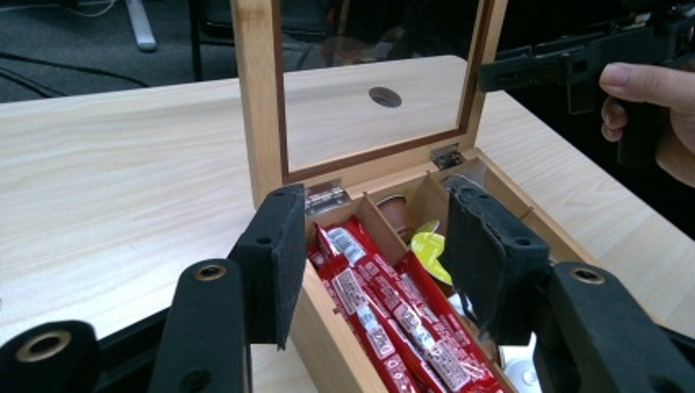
**Question:** For this image, determine the depth of the spot at (210, 105).
**Answer:** 16.0 in

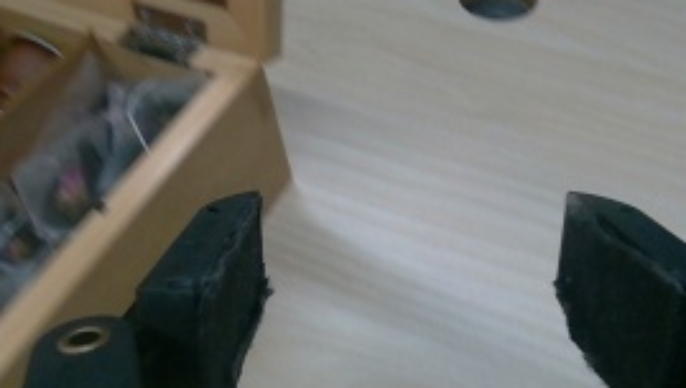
**Question:** For this image, determine the depth of the spot at (419, 67).
**Answer:** 12.4 in

